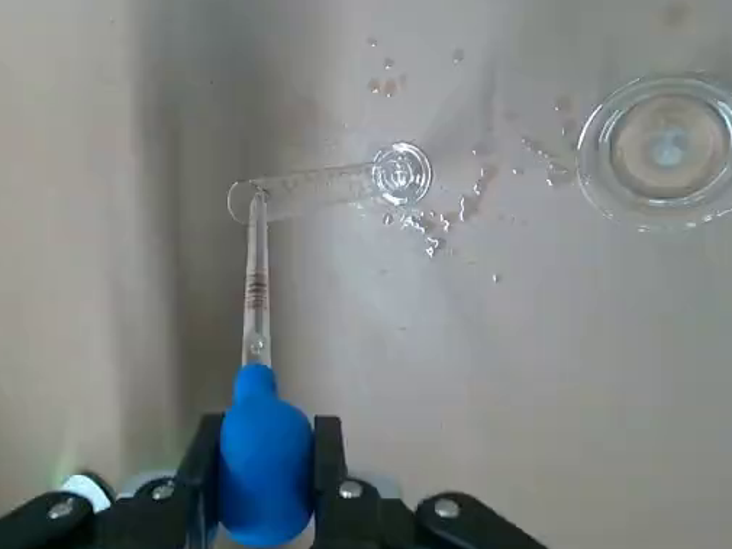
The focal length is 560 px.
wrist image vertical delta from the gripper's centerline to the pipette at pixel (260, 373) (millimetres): 17 up
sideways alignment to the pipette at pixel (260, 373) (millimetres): 4 left
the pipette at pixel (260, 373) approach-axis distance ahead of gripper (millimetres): 9
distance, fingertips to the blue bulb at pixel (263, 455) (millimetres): 27
